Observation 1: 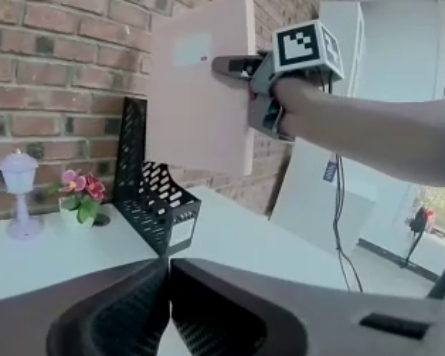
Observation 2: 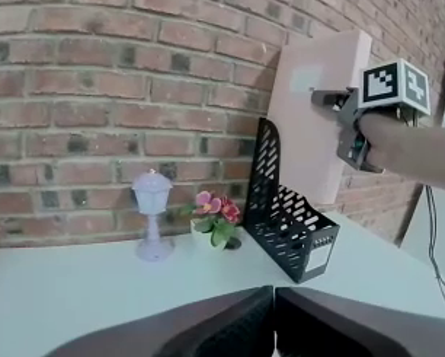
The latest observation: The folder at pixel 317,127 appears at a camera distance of 37.4 cm.
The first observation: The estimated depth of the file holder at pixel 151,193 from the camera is 44.7 cm.
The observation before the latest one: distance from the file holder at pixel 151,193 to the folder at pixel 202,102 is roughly 22.2 cm
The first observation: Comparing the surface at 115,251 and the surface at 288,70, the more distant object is the surface at 115,251.
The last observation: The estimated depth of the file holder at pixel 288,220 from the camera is 43.6 cm.
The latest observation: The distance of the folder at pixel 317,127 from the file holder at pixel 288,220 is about 19.9 cm.
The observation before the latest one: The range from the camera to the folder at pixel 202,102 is 37.6 cm.
